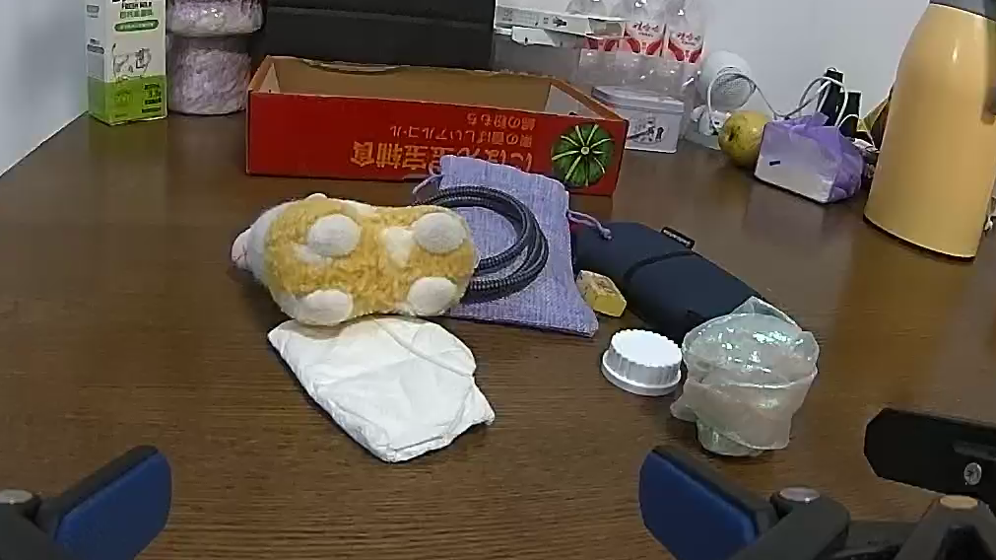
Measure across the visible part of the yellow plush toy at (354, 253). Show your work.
Actual size ≈ 5.6 cm
Opposite edges: (347, 319), (360, 203)
Size in the image = √((360 - 347)² + (319 - 203)²) = 117 px
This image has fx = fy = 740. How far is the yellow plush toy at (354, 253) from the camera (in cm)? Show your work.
Distance from the camera = focal length · actual size / size in the image = 740 · 5.6 / 117 = 35.4 cm
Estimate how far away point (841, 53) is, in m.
0.962
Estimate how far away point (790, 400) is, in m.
0.280
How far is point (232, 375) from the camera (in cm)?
33.1
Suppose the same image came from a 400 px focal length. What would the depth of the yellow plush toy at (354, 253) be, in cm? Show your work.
Distance from the camera = focal length · actual size / size in the image = 400 · 5.6 / 117 = 19.1 cm
